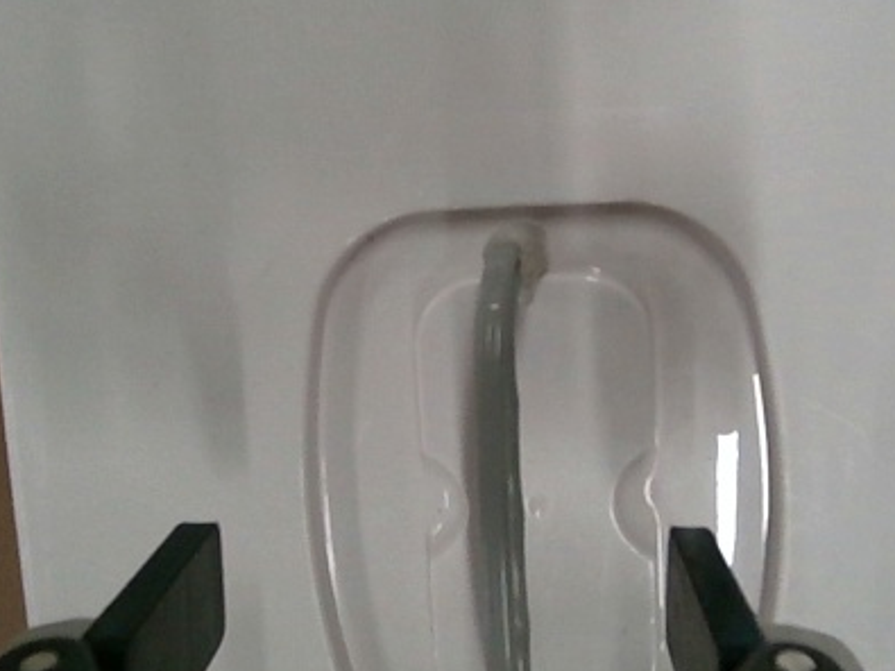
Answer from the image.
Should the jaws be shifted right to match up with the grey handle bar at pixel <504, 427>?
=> Yes.
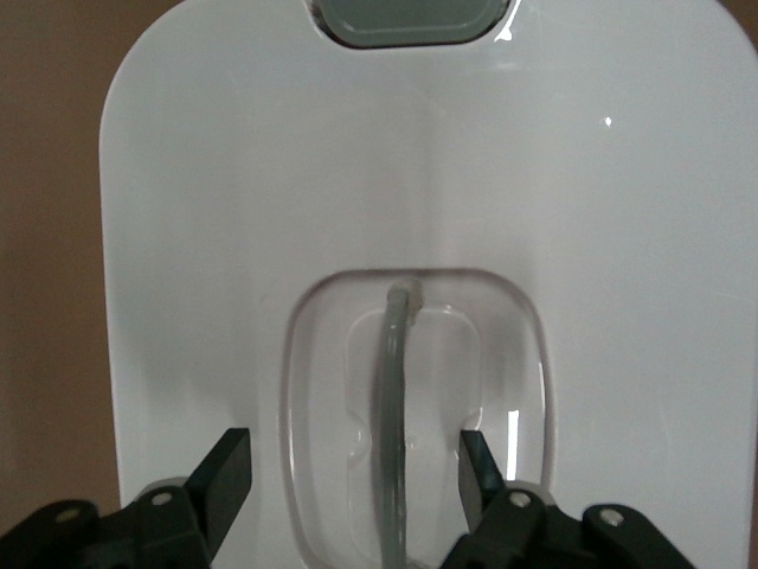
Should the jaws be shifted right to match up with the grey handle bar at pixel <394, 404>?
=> Yes.
